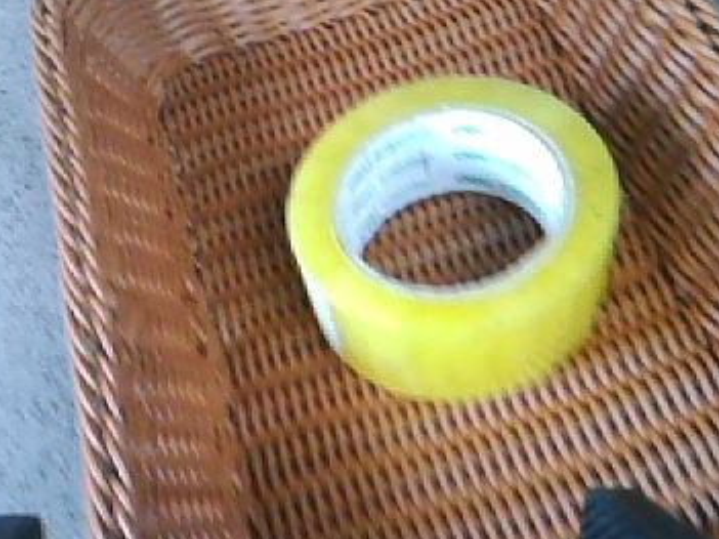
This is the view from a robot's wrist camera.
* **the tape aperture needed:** 10.5 cm.
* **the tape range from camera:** 36.6 cm.
